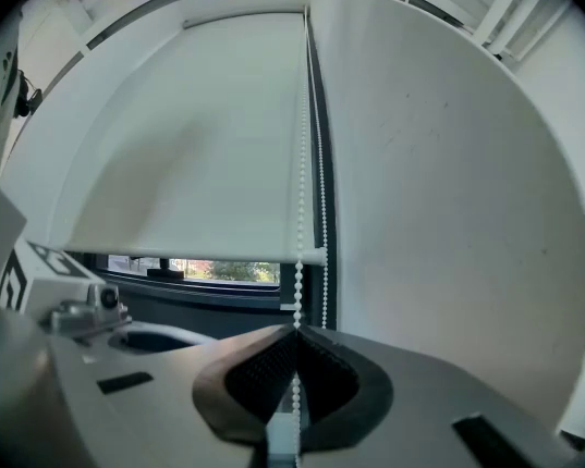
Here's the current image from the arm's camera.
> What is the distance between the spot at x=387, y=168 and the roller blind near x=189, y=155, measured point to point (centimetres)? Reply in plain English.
28.2 centimetres or so.
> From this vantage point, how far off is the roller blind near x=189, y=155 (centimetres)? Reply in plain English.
The depth is 23.4 centimetres.
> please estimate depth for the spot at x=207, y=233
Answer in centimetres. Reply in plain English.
Maybe 20.5 centimetres.
